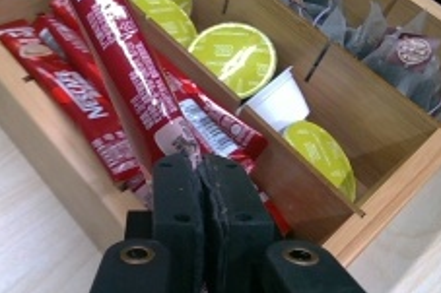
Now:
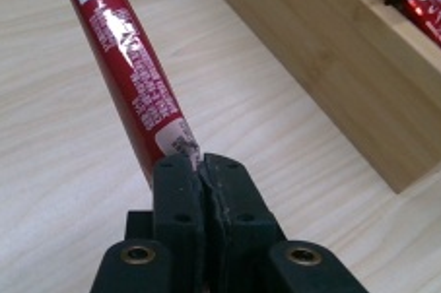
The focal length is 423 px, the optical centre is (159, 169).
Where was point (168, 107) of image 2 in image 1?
moved
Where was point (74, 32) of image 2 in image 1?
out of view
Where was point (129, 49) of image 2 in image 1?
moved
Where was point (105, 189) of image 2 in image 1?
out of view
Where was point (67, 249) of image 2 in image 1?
out of view
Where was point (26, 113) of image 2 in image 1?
out of view
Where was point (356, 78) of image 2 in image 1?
hidden
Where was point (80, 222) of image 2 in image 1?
out of view
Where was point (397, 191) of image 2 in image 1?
out of view
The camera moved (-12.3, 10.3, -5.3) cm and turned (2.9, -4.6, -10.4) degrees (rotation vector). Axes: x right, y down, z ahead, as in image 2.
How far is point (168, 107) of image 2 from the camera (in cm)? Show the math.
Same point in image 1: it moved, so can't triangulate
Estimated depth: about 12.2 cm
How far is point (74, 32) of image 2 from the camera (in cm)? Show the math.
Same point in image 1: out of view, so can't triangulate
Estimated depth: about 29.3 cm
